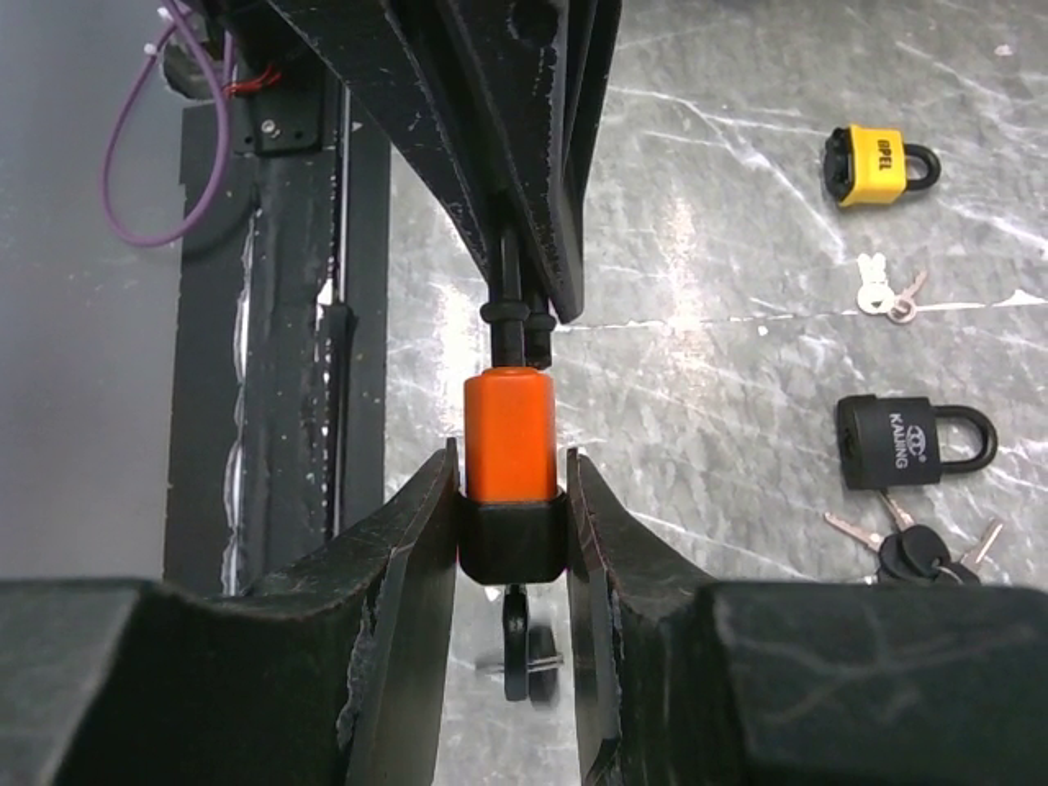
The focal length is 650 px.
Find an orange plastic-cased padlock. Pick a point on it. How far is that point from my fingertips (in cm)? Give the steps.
Where the fingertips would meet: at (513, 469), depth ≈ 14.9 cm
Orange plastic-cased padlock: at (511, 421), depth ≈ 12.6 cm
Ahead = object depth - fingertip depth = 12.6 - 14.9 = -2.3 cm
Right of the fingertips ≈ 0.1 cm
Down from the fingertips ≈ -1.2 cm
Straight-line distance = √(ahead² + right² + down²) = √((-2.3)² + 0.1² + (-1.2)²) = 2.6 cm
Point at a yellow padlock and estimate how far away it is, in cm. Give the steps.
Position in the image: (863, 159)
Edge pixels: (824, 165), (940, 165)
Size in pixels = 940 - 824 = 116 px
Real size ≈ 7.3 cm
Distance = focal length · real size / size in pixels = 650 · 7.3 / 116 = 40.9 cm
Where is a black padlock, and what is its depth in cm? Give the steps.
Position in the image: (886, 434)
Edge pixels: (839, 442), (996, 442)
Size in pixels = 996 - 839 = 157 px
Real size ≈ 9.1 cm
Distance = focal length · real size / size in pixels = 650 · 9.1 / 157 = 37.7 cm
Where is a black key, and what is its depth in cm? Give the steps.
Position in the image: (922, 549)
Edge pixels: (904, 530), (938, 565)
Size in pixels = √((938 - 904)² + (565 - 530)²) = 49 px
Real size ≈ 2.8 cm
Distance = focal length · real size / size in pixels = 650 · 2.8 / 49 = 37.1 cm
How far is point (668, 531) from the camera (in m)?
0.405
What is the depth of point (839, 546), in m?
0.391
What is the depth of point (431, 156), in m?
0.124
